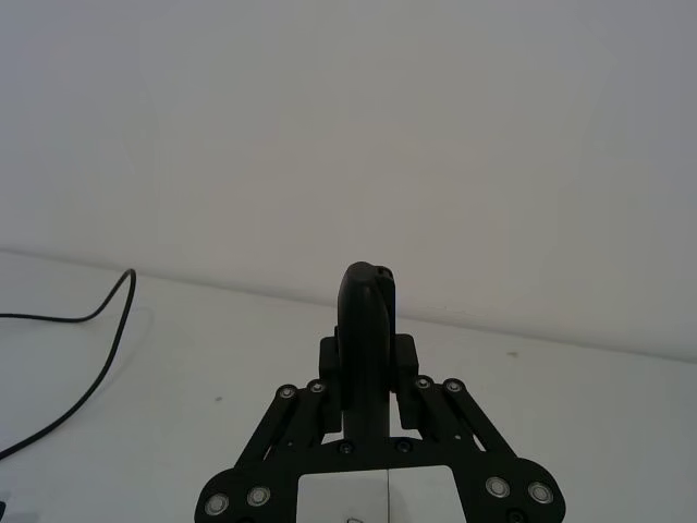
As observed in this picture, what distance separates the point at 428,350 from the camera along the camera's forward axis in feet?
1.27

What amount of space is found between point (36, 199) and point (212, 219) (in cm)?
26.7

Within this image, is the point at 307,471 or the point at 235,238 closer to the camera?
the point at 307,471

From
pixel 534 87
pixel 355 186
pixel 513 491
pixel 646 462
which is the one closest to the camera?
pixel 513 491

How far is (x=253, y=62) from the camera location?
412mm

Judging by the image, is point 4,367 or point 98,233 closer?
point 4,367

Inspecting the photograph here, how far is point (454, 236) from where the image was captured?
43.2cm

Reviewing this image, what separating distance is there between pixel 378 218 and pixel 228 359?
20.3 centimetres

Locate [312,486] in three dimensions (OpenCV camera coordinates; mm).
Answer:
(-9, 54, 102)

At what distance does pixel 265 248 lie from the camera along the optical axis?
499mm

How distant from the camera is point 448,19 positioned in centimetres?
35.4

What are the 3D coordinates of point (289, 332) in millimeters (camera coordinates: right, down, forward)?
(-56, 65, 392)

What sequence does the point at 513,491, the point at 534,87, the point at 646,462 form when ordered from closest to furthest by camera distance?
the point at 513,491, the point at 646,462, the point at 534,87

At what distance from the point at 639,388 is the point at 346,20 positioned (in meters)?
0.40

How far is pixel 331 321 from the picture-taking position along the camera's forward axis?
410mm

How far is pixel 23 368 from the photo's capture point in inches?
13.31

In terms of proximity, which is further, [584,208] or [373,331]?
[584,208]

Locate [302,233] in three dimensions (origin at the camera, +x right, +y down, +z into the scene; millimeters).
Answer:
(-54, -31, 478)

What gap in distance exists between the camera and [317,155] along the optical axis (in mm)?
435

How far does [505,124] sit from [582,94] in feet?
0.20

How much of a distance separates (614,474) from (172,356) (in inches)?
13.33

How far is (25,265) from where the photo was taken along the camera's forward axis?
512 millimetres

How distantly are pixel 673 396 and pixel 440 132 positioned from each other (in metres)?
0.30
